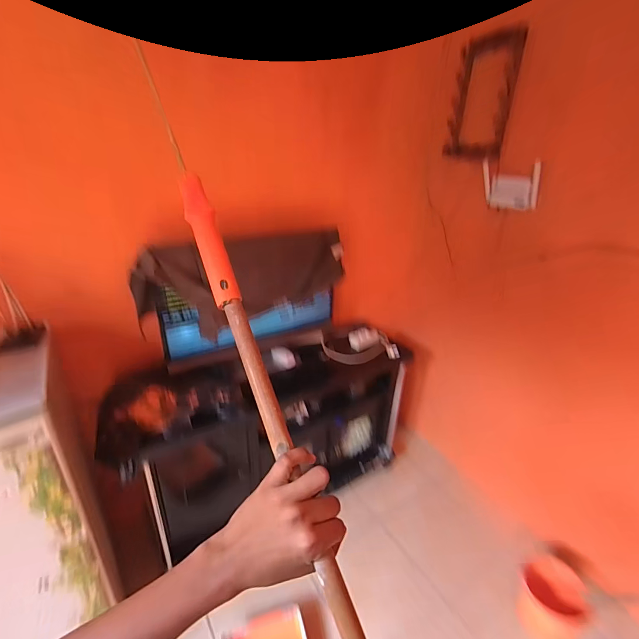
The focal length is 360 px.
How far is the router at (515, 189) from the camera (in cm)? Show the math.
Endpoints: (484, 186), (539, 186)
Real size: about 21.3 cm
Size in the image = 539 - 484 = 55 px
Distance = focal length * real size / size in the image = 360 * 21.3 / 55 = 139.4 cm
